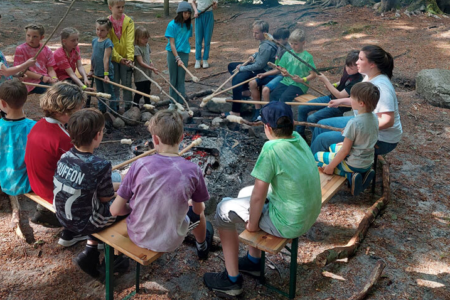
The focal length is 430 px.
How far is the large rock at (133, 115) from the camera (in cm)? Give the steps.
Edge pixels: (132, 106), (132, 125)
Actual size ≈ 29.9 cm
Size in pixels = 125 − 106 = 19 px
Depth = focal length × actual size / size in pixels = 430 × 29.9 / 19 = 676.7 cm
